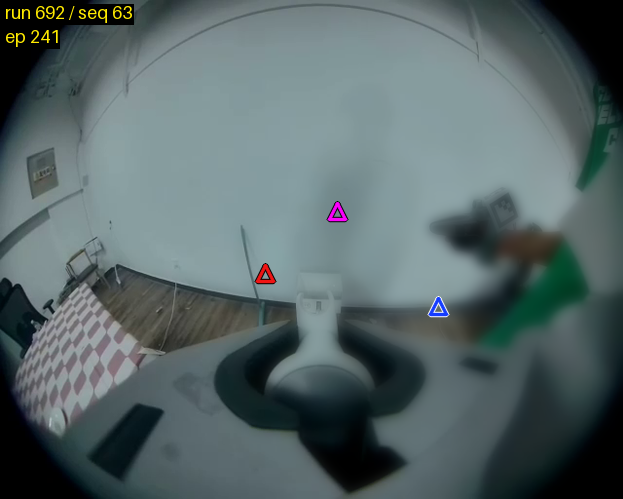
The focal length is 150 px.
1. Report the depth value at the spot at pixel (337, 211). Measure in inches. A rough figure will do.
31 inches
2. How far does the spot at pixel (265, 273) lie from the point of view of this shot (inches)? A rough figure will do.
42 inches
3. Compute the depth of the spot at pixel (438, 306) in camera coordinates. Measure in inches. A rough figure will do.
46 inches
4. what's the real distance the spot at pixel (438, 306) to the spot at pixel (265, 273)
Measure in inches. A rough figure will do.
65 inches
